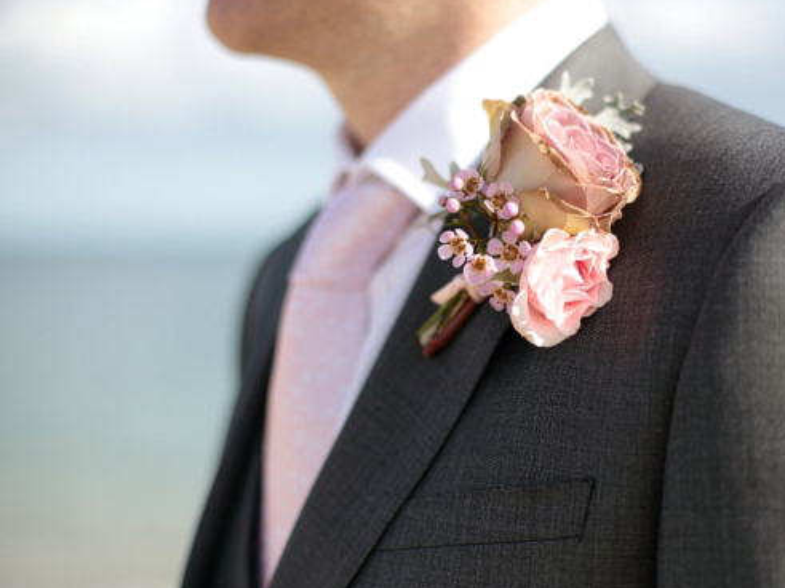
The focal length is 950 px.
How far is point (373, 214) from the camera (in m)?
0.507
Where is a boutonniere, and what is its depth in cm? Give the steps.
Position in the image: (537, 214)
Opposite edges: (432, 355), (592, 80)
Apparent size = √((592 - 432)² + (355 - 80)²) = 318 px
True size ≈ 12.3 cm
Distance from the camera = focal length · true size / apparent size = 950 · 12.3 / 318 = 36.7 cm
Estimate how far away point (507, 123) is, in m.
0.367
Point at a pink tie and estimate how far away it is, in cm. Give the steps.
Position in the image: (322, 349)
Opposite edges: (261, 585), (370, 176)
Apparent size = √((370 - 261)² + (585 - 176)²) = 423 px
True size ≈ 23.0 cm
Distance from the camera = focal length · true size / apparent size = 950 · 23.0 / 423 = 51.7 cm
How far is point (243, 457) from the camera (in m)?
0.556
